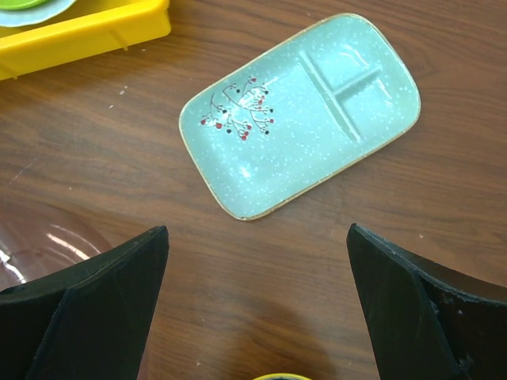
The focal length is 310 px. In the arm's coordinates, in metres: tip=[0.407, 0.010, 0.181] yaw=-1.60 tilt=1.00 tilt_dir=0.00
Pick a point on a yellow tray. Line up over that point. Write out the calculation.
Yellow tray: pixel (96, 27)
Where the gripper would land: (266, 232)
Error right in the picture ≈ -0.151 m
Error up in the picture ≈ 0.185 m
Picture right, in the arm's axes = (cos(yaw), sin(yaw)) = (cos(-1.60), sin(-1.60)) = (-0.029, -1.000)
Picture up, in the arm's axes = (-sin(yaw), cos(yaw)) = (1.000, -0.029)
Move = error right * picture right + error up * picture up = -0.151 * (-0.029, -1.000) + 0.185 * (1.000, -0.029) = (0.189, 0.146) m
New position = tip + move = (0.407, 0.010) + (0.189, 0.146) = (0.596, 0.156) m
Length of the move = sqrt(0.189^2 + 0.146^2) = 0.239 m
Lined up to begin with (within 0.02 m)? 0.239 >= 0.02, so no
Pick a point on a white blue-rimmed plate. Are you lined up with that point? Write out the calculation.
White blue-rimmed plate: pixel (21, 17)
Where the gripper would land: (266, 232)
Error right in the picture ≈ -0.238 m
Error up in the picture ≈ 0.209 m
Picture right, in the arm's axes = (cos(yaw), sin(yaw)) = (cos(-1.60), sin(-1.60)) = (-0.029, -1.000)
Picture up, in the arm's axes = (-sin(yaw), cos(yaw)) = (1.000, -0.029)
Move = error right * picture right + error up * picture up = -0.238 * (-0.029, -1.000) + 0.209 * (1.000, -0.029) = (0.216, 0.232) m
New position = tip + move = (0.407, 0.010) + (0.216, 0.232) = (0.623, 0.242) m
Length of the move = sqrt(0.216^2 + 0.232^2) = 0.317 m
Lined up (within 0.02 m)? 0.317 >= 0.02, so no
